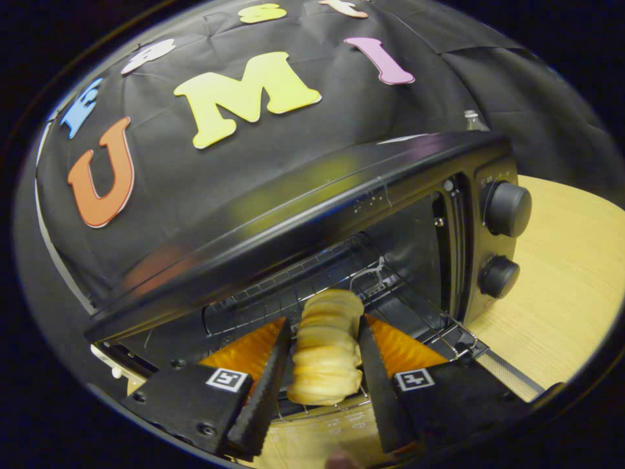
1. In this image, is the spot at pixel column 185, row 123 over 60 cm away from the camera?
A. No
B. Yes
A
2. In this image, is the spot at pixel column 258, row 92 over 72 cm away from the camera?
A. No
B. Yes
A
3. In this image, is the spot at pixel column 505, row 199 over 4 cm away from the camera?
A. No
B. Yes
B
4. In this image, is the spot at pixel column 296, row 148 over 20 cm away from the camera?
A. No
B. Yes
B
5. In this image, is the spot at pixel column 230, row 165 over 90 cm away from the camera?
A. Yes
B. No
B
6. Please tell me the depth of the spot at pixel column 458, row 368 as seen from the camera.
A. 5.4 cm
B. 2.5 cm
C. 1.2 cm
A
